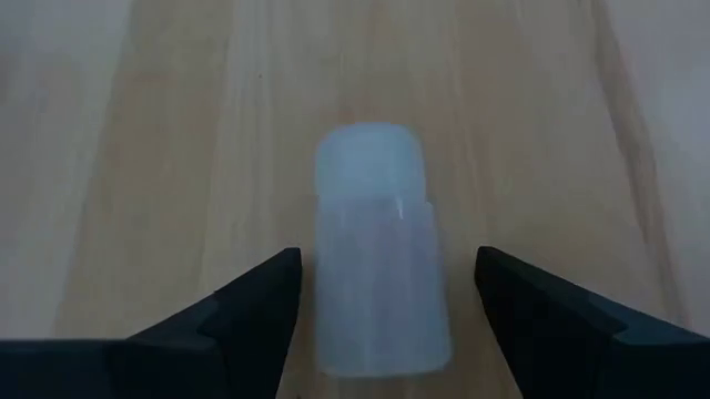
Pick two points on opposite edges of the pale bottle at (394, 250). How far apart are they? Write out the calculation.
True size ≈ 3.6 cm
Edges: (315, 250), (439, 250)
Size in the image = 439 - 315 = 124 px
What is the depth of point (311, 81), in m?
0.140
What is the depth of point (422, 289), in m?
0.095
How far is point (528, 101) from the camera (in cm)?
12.7
